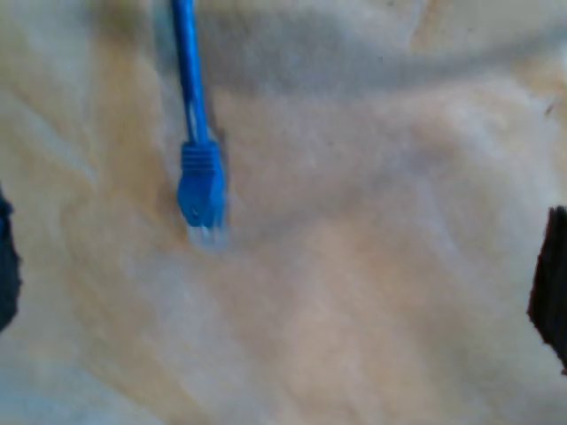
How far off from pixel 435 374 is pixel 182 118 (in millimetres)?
148

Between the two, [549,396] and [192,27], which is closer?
[192,27]

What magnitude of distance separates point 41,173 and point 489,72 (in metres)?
0.15

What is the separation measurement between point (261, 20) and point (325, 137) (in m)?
0.04

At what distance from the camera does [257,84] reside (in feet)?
0.59

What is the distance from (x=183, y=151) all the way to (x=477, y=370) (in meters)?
0.15

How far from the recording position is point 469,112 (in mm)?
193

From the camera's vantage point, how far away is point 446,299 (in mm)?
217

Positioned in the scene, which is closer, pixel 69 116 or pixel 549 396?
pixel 69 116

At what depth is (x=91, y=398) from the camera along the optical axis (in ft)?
0.66

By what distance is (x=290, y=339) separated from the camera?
211 millimetres

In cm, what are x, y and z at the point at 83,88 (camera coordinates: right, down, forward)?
(-6.4, -3.8, 16.9)

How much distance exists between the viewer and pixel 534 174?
20.4 centimetres

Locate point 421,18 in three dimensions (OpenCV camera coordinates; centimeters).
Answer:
(4.3, -6.4, 18.0)

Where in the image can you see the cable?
(201, 190)

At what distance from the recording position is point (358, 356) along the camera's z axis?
220 mm

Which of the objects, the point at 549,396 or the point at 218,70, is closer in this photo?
the point at 218,70

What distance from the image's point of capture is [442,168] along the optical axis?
0.20 m

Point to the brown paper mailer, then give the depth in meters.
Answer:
(372, 266), 0.207 meters
